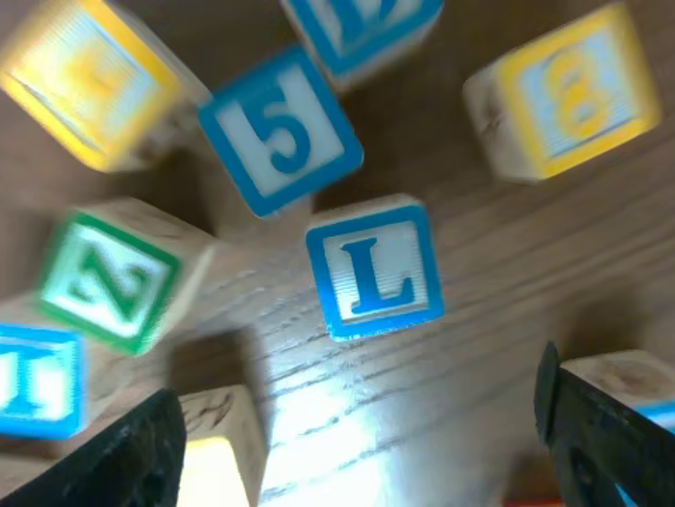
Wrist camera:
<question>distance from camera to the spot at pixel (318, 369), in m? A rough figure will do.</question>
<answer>0.15 metres.</answer>
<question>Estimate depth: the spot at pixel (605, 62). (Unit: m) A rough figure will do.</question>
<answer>0.10 metres.</answer>
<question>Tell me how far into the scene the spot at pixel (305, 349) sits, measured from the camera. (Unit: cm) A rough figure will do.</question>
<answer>15 centimetres.</answer>
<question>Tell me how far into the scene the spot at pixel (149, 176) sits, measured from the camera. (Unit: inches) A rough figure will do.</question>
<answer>5 inches.</answer>
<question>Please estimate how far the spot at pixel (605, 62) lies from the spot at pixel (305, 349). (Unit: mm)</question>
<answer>115 millimetres.</answer>
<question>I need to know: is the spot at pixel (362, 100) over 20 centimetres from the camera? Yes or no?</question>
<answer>No.</answer>
